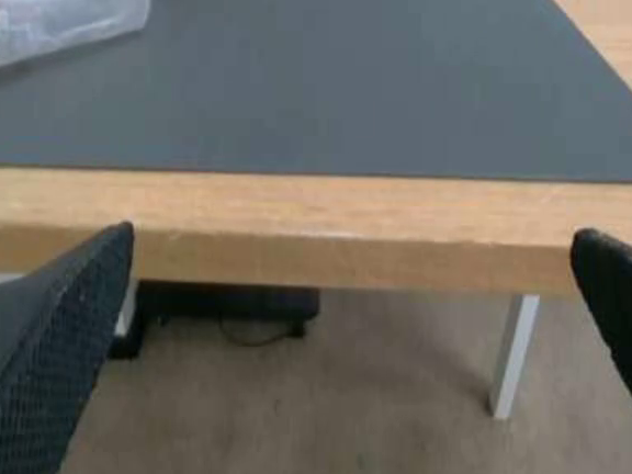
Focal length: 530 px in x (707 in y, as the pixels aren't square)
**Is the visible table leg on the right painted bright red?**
No, it is light grey.

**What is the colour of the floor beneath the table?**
The floor beneath the table is a brownish beige.

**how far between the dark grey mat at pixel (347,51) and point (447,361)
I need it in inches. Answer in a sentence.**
distance from the dark grey mat at pixel (347,51) to point (447,361) is roughly 37.1 in

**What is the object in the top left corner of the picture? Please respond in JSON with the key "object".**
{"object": "translucent plastic item"}

